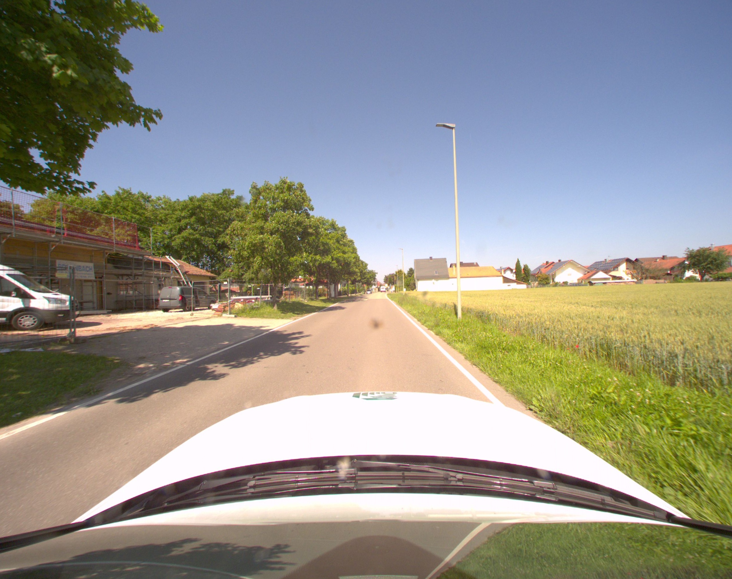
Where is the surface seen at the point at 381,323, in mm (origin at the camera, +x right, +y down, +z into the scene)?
(440, 1525, 12054)

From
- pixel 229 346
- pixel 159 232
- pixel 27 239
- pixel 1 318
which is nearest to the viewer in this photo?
pixel 229 346

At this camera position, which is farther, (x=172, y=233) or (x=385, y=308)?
(x=172, y=233)

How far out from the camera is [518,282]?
75.9 metres

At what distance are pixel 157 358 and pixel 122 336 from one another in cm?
351

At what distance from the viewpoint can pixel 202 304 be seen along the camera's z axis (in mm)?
21179

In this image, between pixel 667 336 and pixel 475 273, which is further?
pixel 475 273

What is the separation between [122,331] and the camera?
9526mm

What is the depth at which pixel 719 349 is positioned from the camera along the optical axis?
3.64 metres

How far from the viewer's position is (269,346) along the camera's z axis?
7.60m

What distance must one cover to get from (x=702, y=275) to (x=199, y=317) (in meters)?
119

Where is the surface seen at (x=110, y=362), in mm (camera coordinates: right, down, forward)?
(-5506, 1556, 5792)

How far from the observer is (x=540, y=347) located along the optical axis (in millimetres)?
5626

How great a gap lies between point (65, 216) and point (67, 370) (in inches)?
656

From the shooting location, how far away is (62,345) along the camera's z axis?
6.99 m

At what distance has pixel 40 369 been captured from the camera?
501 cm

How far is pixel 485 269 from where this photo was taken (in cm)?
7803

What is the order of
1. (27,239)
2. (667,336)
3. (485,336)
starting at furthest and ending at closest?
(27,239) > (485,336) > (667,336)

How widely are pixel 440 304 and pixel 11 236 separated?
2334 centimetres

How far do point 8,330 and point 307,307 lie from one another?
15.4 m

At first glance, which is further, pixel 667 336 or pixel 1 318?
pixel 1 318

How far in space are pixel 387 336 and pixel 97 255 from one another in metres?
24.2

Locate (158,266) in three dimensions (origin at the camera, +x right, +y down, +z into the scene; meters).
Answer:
(-20.17, -2.00, 25.92)
